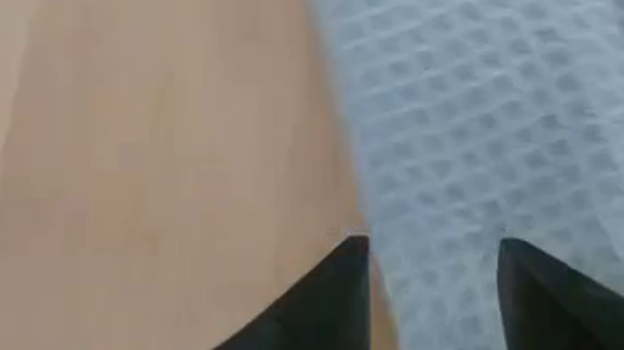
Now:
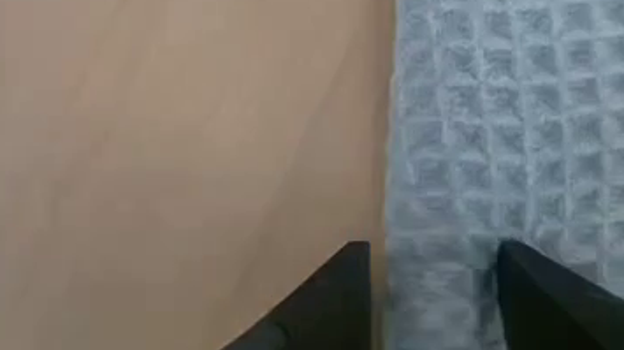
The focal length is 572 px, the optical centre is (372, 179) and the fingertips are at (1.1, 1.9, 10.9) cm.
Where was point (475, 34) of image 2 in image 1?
[378, 55]
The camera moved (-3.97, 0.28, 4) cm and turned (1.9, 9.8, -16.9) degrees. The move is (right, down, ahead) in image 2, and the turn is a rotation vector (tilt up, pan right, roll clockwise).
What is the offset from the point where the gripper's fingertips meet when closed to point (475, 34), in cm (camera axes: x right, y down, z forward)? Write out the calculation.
In image 1: (378, 55)
Lens distortion: small
With the camera's turn undone = (378, 55) rotated by (-1.9, -9.8, 16.9) degrees = (314, 66)
Shift in x = 314 − 475 = -161 px
Pixels from centre = 314 − 372 = -58 px
Depth = (focal length × move right − pixels from centre × move ahead) ÷ shift = (572 × (-3.97) − (-58) × 4) ÷ (-161) = (-2270.84 − (-232)) ÷ (-161) = -2038.84 ÷ (-161) = 12.7 cm
Right of the camera = (x − centre x) × depth ÷ focal length = (475 − 372) × 12.7 ÷ 572 = 2.3 cm
Down from the camera = (y − centre y) × depth ÷ focal length = (34 − 179) × 12.7 ÷ 572 = -3.2 cm
From the fingertips = (right, down, depth) − fingertips = (2.3, -3.2, 12.7) − (1.1, 1.9, 10.9) = (1.2, -5.1, 1.8) cm
Between the fingers? no
